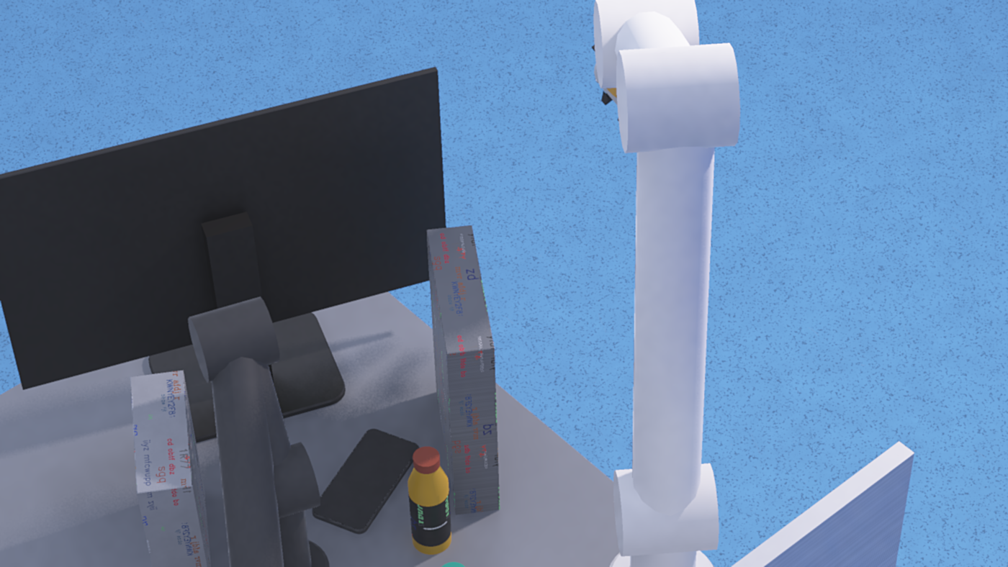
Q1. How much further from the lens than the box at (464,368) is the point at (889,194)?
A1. 5.8 ft.

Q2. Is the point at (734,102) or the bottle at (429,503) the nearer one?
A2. The point at (734,102).

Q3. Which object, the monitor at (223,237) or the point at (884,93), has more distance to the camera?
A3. The point at (884,93).

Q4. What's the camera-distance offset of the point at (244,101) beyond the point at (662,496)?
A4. 6.9 ft.

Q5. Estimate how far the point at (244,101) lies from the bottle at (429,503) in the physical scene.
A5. 6.8 ft.

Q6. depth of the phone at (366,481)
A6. 8.9 ft.

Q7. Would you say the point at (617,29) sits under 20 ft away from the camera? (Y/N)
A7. Y.

